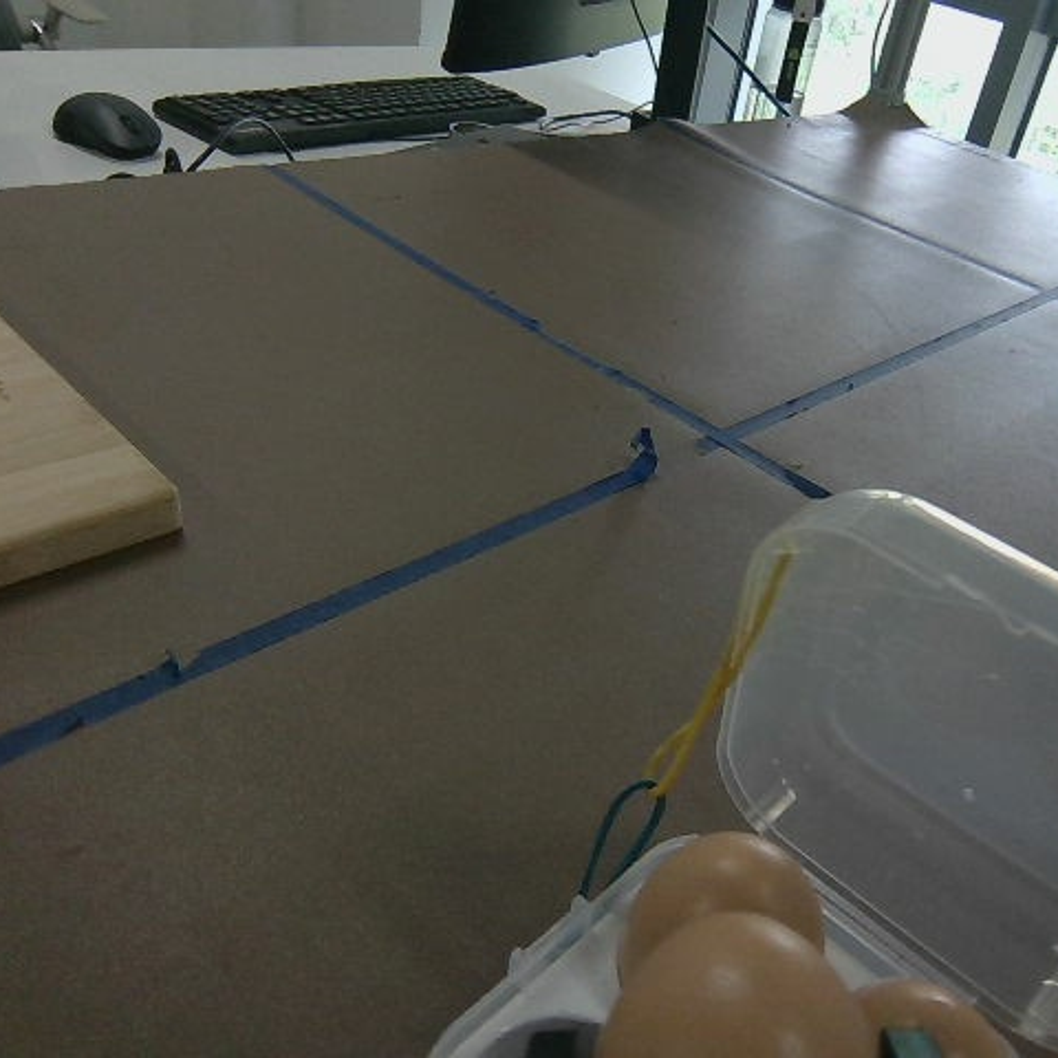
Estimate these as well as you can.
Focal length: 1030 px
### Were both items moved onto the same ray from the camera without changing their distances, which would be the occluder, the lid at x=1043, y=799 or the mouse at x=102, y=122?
the lid

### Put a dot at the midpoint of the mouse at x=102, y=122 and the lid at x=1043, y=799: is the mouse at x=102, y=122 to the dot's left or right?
left

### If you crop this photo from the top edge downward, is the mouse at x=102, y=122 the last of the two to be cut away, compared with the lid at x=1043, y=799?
no

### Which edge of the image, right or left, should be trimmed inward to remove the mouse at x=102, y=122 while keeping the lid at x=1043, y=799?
left

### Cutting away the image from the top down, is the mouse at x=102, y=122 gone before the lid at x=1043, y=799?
yes

